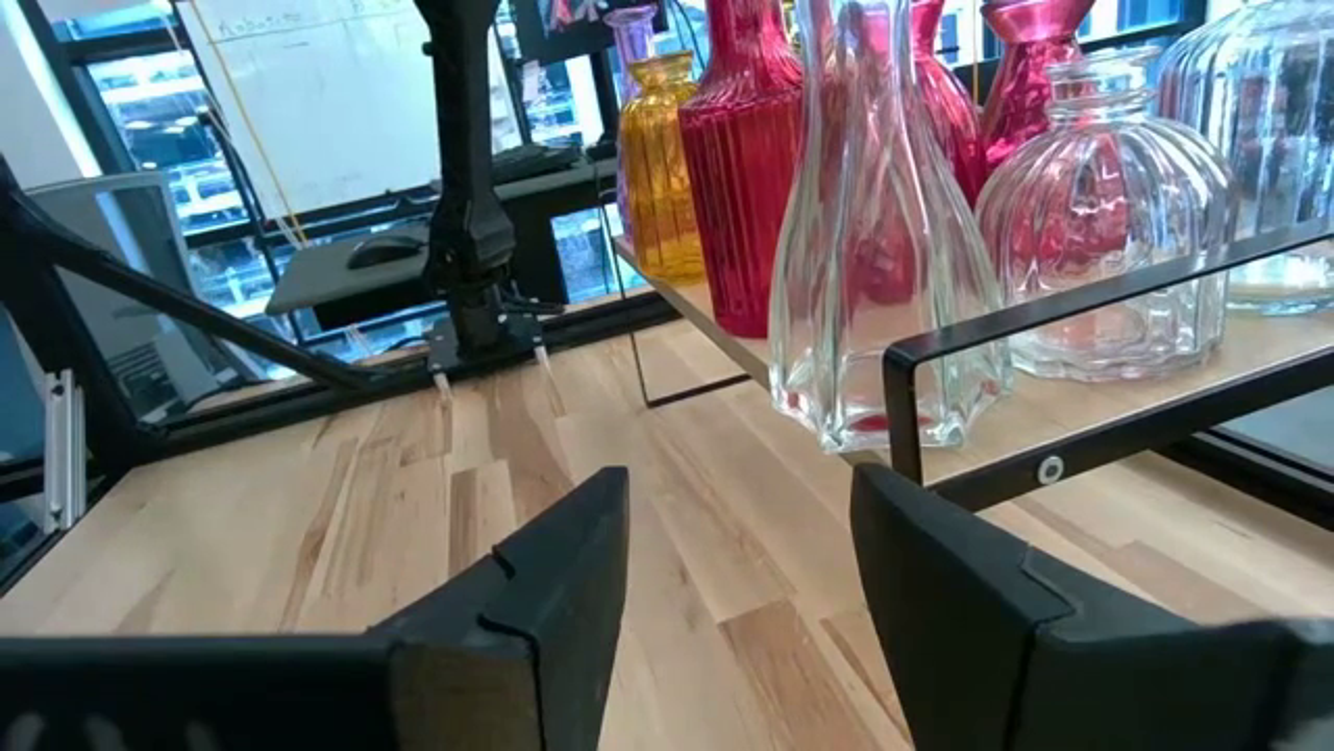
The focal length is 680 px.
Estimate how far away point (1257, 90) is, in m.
0.179
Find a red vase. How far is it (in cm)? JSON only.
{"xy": [743, 107], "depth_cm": 23.3}
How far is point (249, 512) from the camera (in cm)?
53.6
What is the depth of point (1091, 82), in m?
0.187
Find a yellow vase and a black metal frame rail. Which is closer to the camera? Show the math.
Yellow vase: pixel (659, 201), depth ≈ 35.5 cm
Black metal frame rail: pixel (1151, 428), depth ≈ 16.7 cm
Depths: 16.7 < 35.5
Closer to the camera: black metal frame rail
